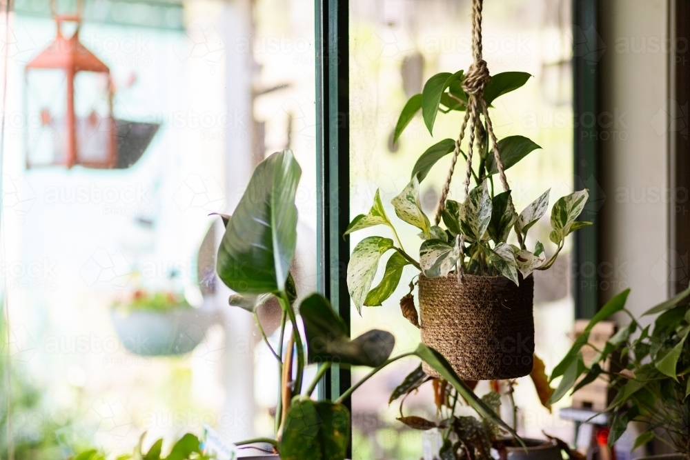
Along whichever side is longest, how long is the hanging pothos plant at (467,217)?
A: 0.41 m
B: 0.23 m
A

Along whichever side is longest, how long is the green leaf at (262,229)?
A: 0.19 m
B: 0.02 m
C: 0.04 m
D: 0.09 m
A

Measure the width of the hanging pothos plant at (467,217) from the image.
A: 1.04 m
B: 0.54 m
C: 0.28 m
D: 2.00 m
C

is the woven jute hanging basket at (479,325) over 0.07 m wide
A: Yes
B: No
A

